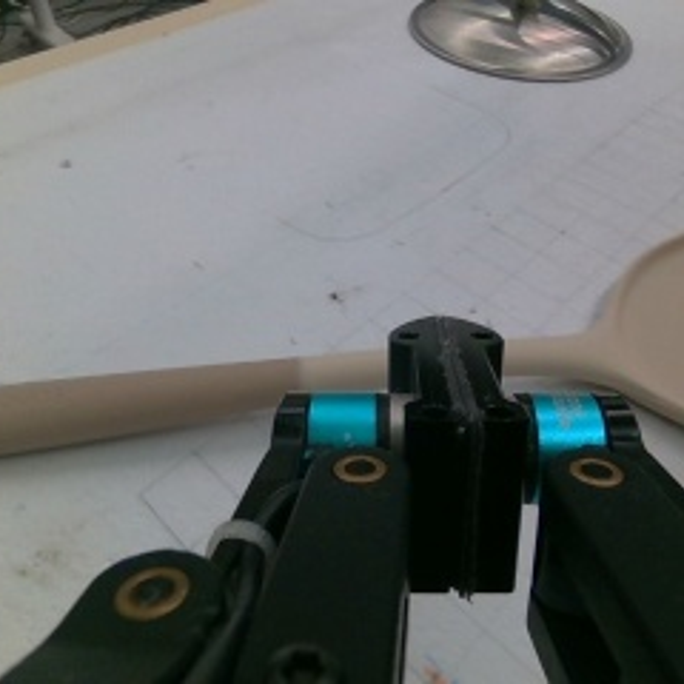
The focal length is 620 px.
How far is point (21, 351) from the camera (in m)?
0.211
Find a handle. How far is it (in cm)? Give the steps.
Pixel: (32, 417)
Edges: (127, 375), (133, 434)
Span in the image = sqrt((133 - 127)**2 + (434 - 375)**2) = 59 px
Actual span ~ 1.8 cm
Depth = focal length * actual span / span in the image = 620 * 1.8 / 59 = 18.9 cm
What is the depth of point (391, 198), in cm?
28.1
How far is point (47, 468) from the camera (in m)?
0.182
